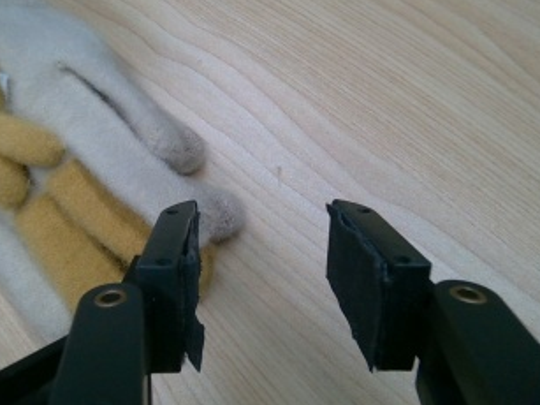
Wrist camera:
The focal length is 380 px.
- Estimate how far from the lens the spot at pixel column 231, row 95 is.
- About 18.8 centimetres.
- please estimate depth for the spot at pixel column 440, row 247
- About 16.3 centimetres.
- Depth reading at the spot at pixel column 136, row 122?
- About 15.4 centimetres.
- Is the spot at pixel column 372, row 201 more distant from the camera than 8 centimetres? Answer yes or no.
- Yes.
